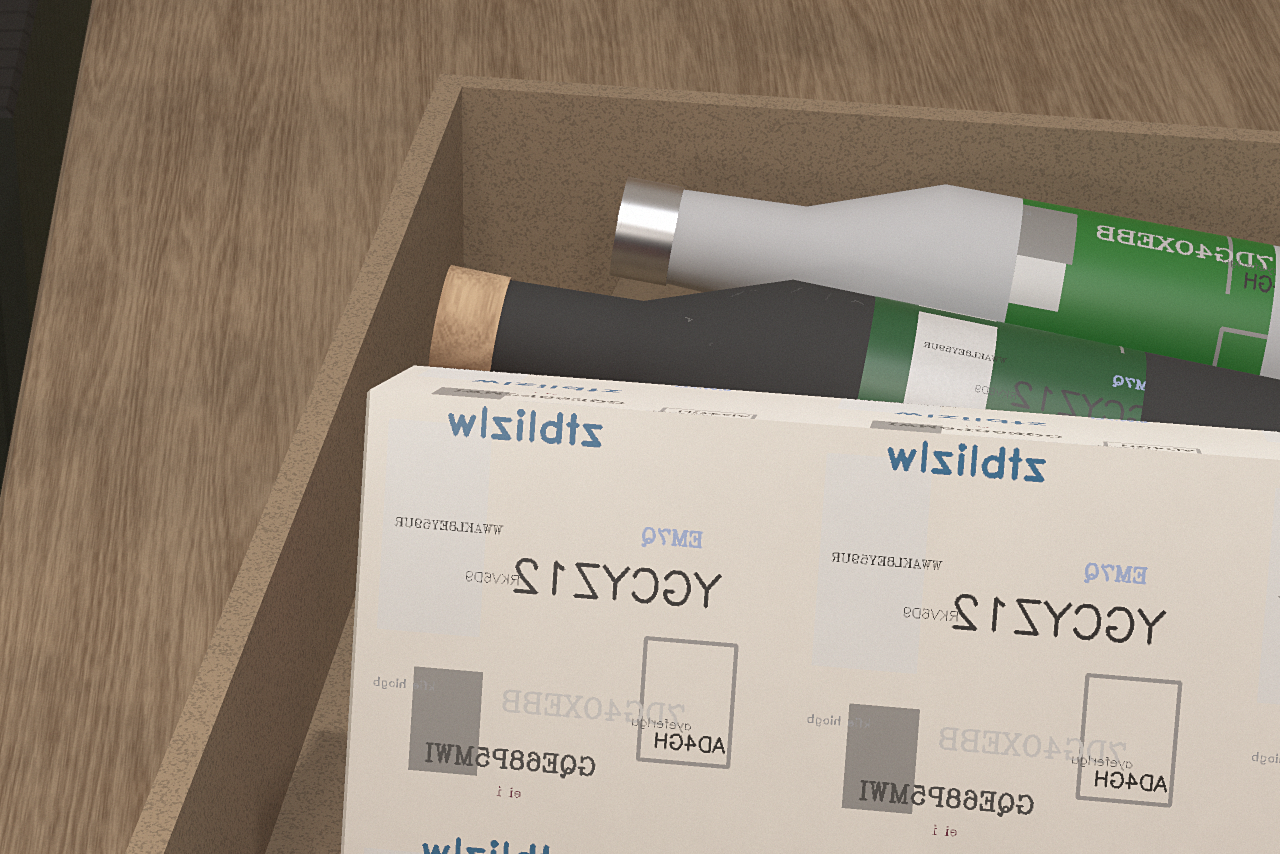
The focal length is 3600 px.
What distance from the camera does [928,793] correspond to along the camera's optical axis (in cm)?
75.1

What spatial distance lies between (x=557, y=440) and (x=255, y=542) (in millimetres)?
189

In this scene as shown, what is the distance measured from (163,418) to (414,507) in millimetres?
376

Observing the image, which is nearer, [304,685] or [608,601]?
[608,601]

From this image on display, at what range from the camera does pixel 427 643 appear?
2.489 ft

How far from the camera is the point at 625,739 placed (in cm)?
75.6

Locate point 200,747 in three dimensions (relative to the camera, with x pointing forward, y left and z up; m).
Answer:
(0.844, 0.103, -0.075)

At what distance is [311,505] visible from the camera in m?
0.952

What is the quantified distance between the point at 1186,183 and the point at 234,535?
0.320 meters

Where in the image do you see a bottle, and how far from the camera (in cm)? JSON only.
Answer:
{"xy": [975, 264], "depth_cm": 104.1}

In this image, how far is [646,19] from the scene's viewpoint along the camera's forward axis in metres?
1.377

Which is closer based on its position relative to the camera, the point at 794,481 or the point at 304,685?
the point at 794,481

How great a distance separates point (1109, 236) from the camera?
1.049m

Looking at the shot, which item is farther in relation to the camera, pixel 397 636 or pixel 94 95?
pixel 94 95

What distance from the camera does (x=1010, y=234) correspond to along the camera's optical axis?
1045 millimetres

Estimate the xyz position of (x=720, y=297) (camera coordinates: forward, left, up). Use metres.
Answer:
(0.981, -0.022, 0.035)

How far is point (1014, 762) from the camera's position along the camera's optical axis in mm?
748

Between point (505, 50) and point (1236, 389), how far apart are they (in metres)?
0.455
